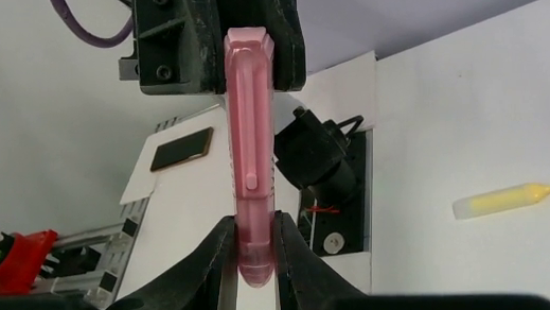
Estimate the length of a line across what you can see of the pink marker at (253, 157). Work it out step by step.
Actual span: about 1.2 cm
Endpoints: (232, 157), (271, 157)
Span in the image = 271 - 232 = 39 px
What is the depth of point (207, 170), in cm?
79.8
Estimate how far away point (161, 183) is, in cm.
86.8
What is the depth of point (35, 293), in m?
0.848
